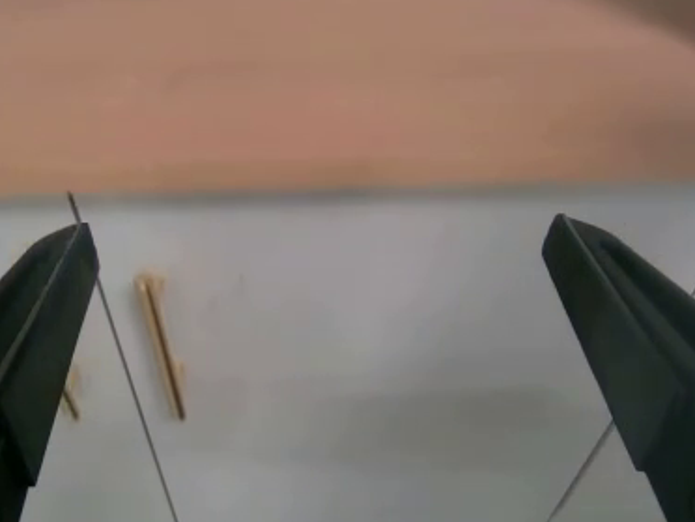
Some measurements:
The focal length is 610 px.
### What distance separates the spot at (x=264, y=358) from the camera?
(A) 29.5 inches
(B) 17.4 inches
(B)

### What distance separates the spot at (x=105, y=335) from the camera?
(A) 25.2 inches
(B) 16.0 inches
(B)

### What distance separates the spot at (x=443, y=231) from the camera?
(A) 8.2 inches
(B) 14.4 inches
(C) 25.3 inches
(B)

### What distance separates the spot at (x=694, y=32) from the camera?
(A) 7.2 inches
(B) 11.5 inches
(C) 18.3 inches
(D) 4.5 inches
(C)

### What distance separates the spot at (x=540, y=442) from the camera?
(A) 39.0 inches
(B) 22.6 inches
(B)

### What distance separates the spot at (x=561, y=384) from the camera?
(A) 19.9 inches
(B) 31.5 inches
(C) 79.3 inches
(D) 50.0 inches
(A)

